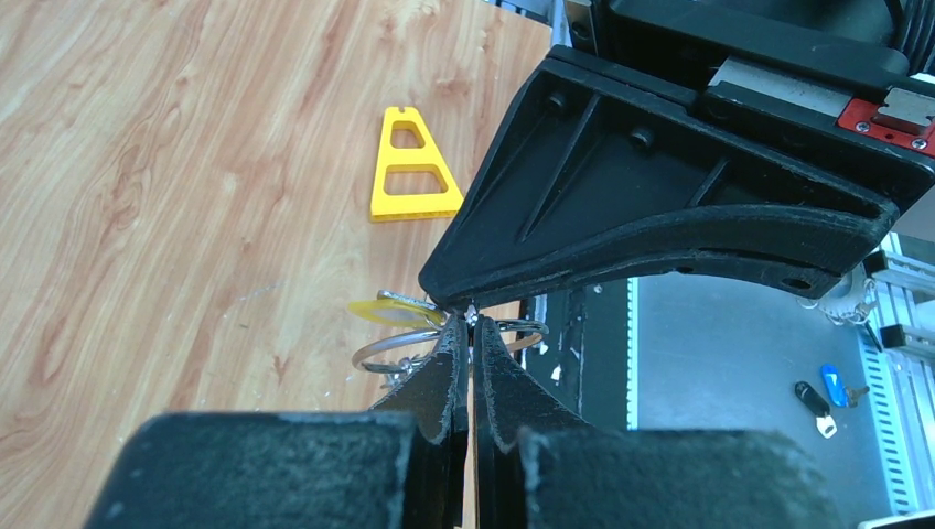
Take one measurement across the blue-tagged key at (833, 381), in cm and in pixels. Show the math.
True span ~ 4.8 cm
Opposite edges: (828, 365), (841, 405)
Apparent span = sqrt((841 - 828)**2 + (405 - 365)**2) = 42 px
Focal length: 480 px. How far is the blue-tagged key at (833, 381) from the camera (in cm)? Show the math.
Depth = focal length * true span / apparent span = 480 * 4.8 / 42 = 54.9 cm
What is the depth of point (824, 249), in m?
0.11
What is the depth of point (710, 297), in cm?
56.1
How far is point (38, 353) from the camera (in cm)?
34.7
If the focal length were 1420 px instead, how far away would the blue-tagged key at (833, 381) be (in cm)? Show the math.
Depth = focal length * true span / apparent span = 1420 * 4.8 / 42 = 162.3 cm
